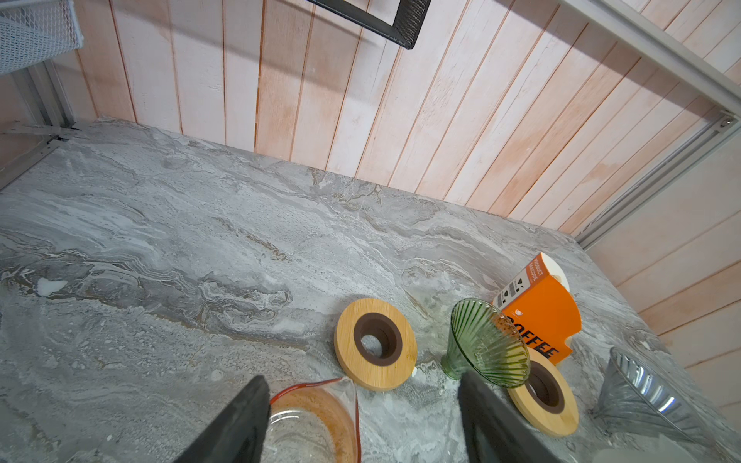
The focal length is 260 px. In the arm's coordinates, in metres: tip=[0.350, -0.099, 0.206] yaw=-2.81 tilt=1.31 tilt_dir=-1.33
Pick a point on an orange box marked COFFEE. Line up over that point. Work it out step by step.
Orange box marked COFFEE: pixel (536, 303)
Where the gripper would land: below the image
Error right in the image ≈ 0.301 m
Error up in the image ≈ 0.174 m
Image right, in the arm's axes = (cos(yaw), sin(yaw)) = (cos(-2.81), sin(-2.81)) = (-0.946, -0.326)
Image up, in the arm's axes = (-sin(yaw), cos(yaw)) = (0.326, -0.946)
Move = error right × image right + error up × image up = 0.301 × (-0.946, -0.326) + 0.174 × (0.326, -0.946) = (-0.228, -0.263) m
Target = tip + move = (0.350, -0.099) + (-0.228, -0.263) = (0.122, -0.362) m
Distance to move = √((-0.228)² + (-0.263)²) = 0.348 m
Lined up before the move (within 0.02 m)? 0.348 ≥ 0.02, so no
